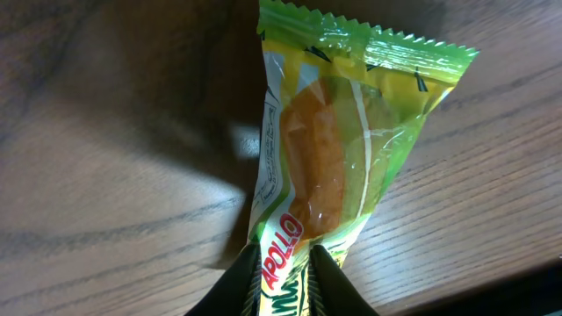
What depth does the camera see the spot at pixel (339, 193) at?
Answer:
Depth: 8.1 centimeters.
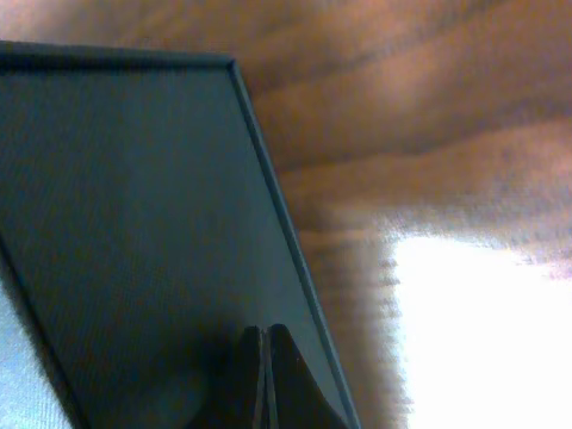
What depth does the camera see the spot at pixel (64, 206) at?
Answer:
Depth: 6.5 centimeters.
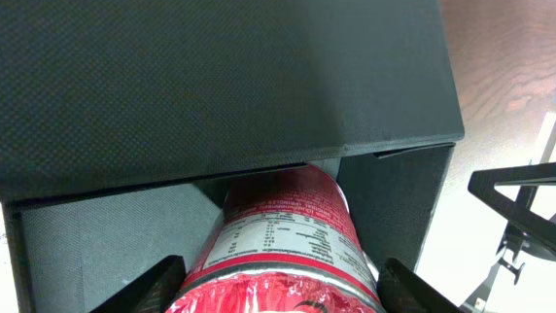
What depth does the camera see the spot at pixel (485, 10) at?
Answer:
Depth: 32.4 centimeters.
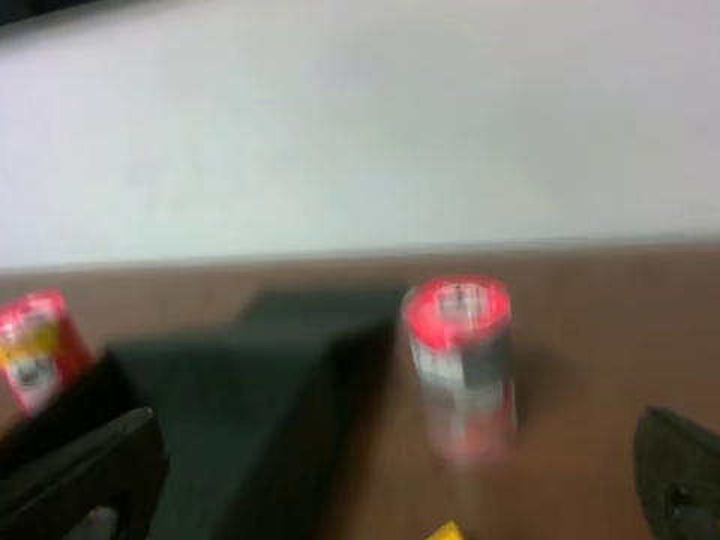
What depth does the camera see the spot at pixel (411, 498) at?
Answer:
Depth: 31.0 centimeters.
